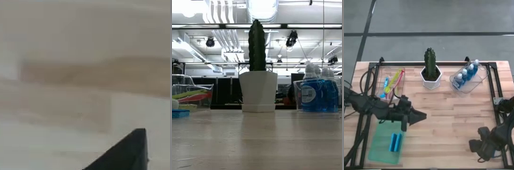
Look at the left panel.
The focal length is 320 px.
[request] Determine whether point (144,85) is positioned farther from the camera than point (15,141). Write 1 for yes and 0 for no.
[reply] 0
[request] Please estimate how far point (144,85) lies from point (101,121). Tell me briefly.
[reply] Estimated: 3.4cm.
[request] camera to point (101,121) distance pls
Tell me briefly.
[reply] 18.5cm, roughly.
[request] Give me the range from the camera to point (149,28). Tell me briefly.
[reply] Roughly 15.2cm.
